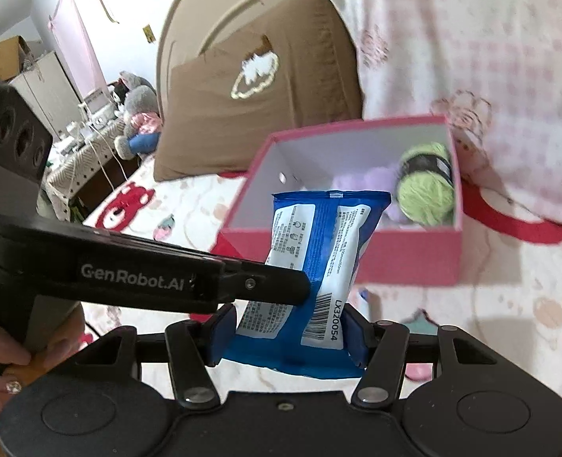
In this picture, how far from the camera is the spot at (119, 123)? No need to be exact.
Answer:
124 cm
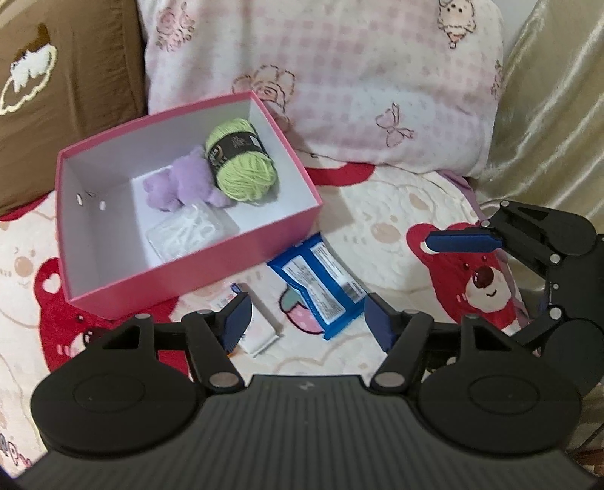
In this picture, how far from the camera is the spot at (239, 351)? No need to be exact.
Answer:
30 cm
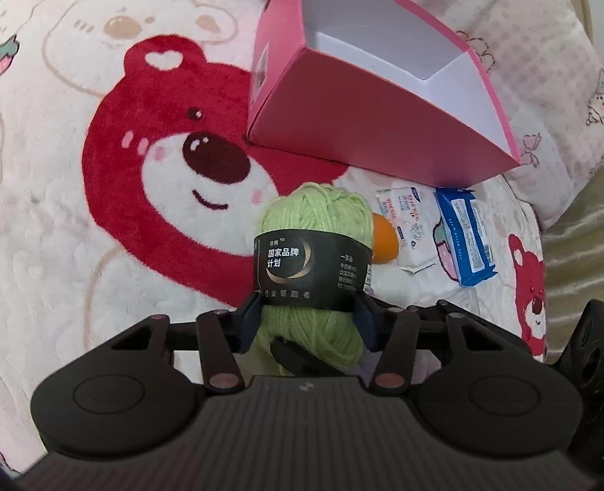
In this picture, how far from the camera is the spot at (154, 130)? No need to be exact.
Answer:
18 cm
